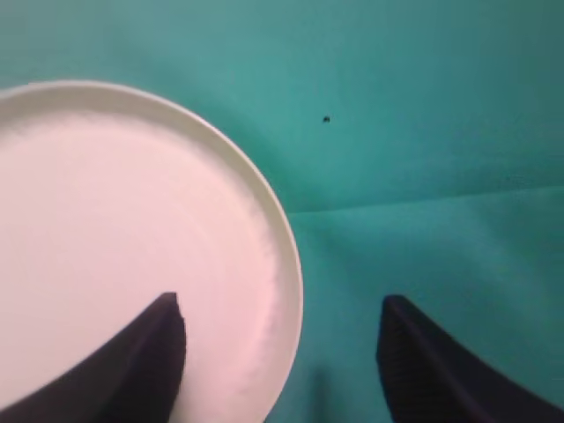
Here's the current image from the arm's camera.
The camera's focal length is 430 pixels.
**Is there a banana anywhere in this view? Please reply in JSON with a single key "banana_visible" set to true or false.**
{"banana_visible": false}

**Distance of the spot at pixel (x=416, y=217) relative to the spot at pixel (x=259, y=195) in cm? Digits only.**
9.2

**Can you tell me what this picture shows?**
A pale, round plate-like object lies on a teal surface with a crease or seam across it, and two dark, blurry gripper fingers show at the bottom edge.

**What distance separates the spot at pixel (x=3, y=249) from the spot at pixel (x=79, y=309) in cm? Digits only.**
4.9

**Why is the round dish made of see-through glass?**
It isn't see-through; it looks opaque.

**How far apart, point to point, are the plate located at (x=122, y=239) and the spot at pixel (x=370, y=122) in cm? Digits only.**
14.8

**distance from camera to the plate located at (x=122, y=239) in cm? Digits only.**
23.0

